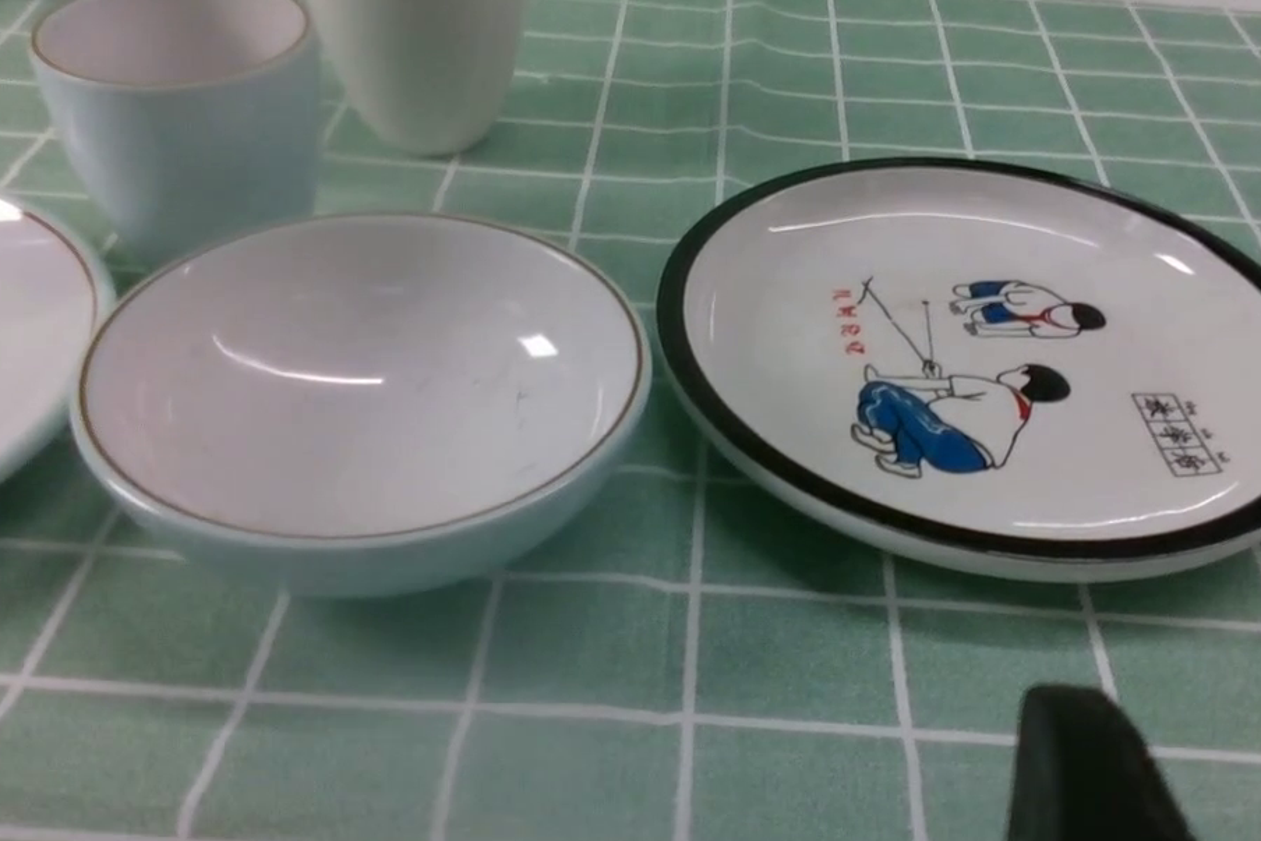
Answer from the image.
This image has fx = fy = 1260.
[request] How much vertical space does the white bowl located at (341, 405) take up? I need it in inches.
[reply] 1.8
